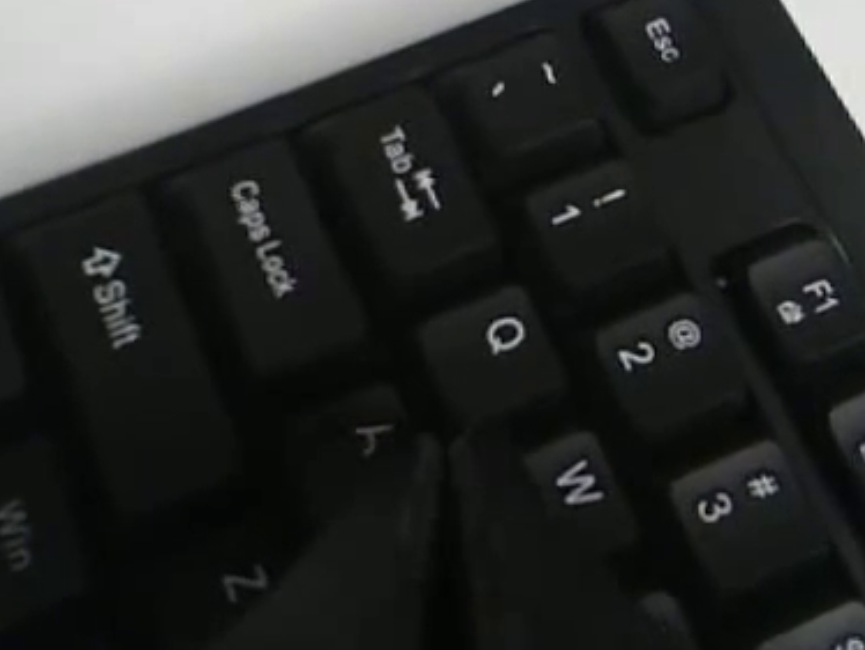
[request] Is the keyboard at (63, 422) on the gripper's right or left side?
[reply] left
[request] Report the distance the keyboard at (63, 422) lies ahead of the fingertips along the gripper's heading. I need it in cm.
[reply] 1.4 centimeters
